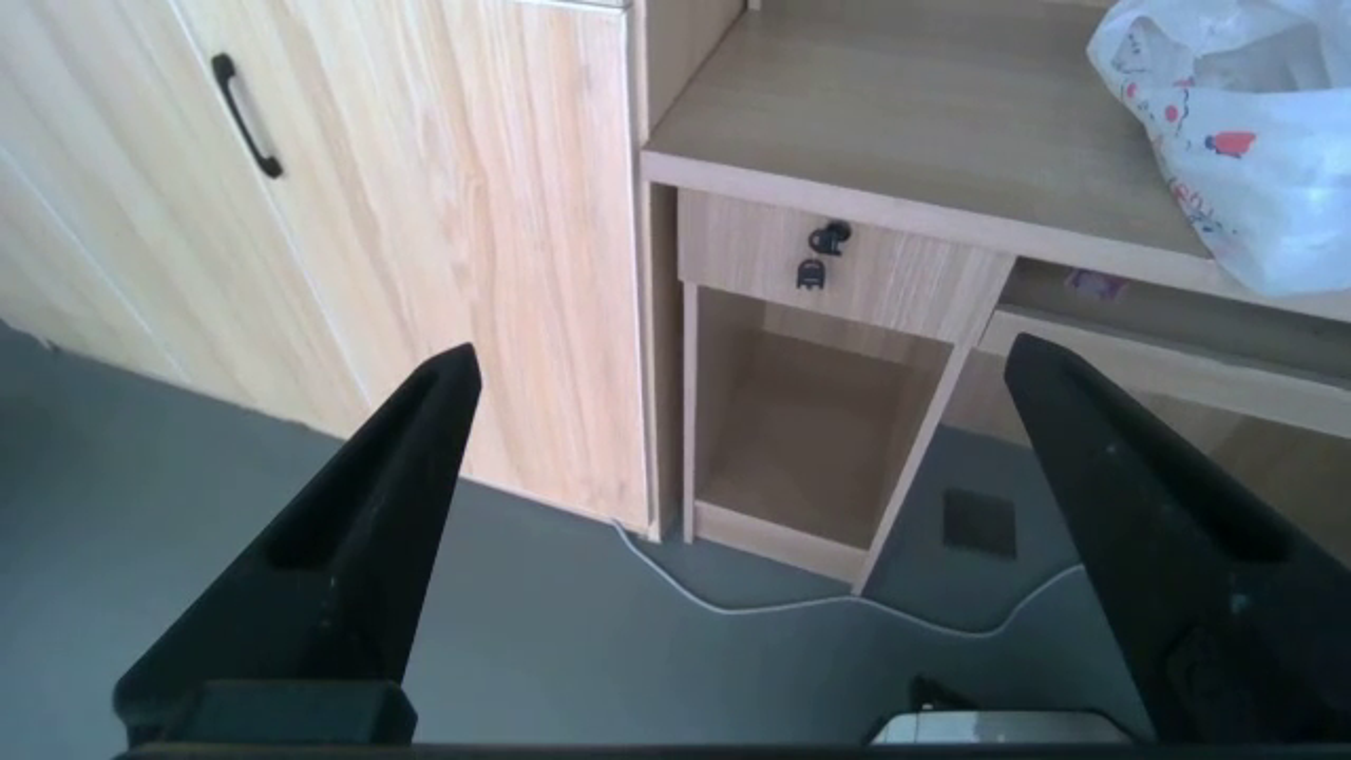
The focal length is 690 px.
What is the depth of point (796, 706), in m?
0.938
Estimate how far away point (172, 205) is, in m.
0.782
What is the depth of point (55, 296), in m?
1.027
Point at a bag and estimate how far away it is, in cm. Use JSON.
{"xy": [1227, 70], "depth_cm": 53.8}
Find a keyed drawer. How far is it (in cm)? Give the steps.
Location: (898, 281)
Edge pixels: (680, 236), (994, 301)
Size in the image = sqrt((994 - 680)**2 + (301 - 236)**2) = 321 px
True size ~ 27.6 cm
Depth = focal length * true size / size in the image = 690 * 27.6 / 321 = 59.3 cm
